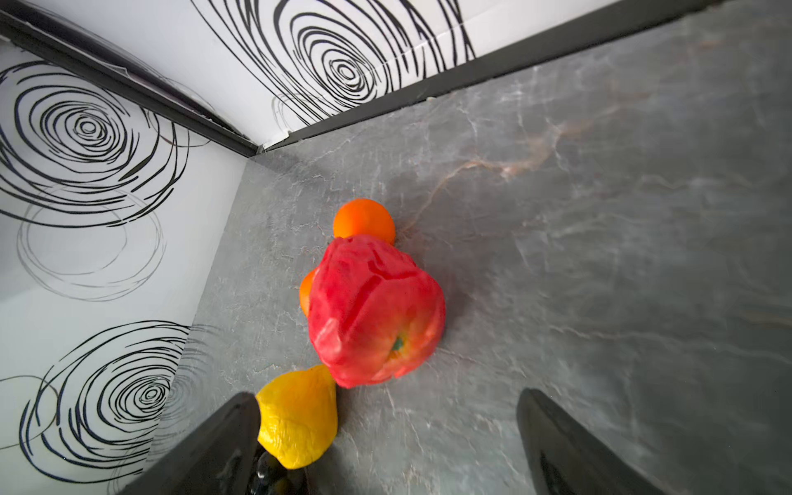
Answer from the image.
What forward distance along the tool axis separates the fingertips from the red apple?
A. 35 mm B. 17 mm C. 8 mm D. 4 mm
A
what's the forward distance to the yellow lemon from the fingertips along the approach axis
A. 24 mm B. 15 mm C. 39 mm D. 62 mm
C
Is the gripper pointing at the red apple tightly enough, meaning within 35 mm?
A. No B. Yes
B
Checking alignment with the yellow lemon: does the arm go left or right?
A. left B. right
A
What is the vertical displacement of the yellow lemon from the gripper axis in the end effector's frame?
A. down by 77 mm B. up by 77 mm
A
